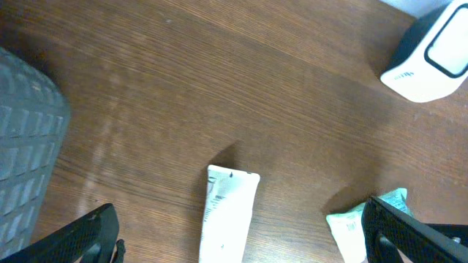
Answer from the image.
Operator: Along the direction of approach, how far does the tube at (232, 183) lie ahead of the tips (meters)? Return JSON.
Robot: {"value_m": 0.183}
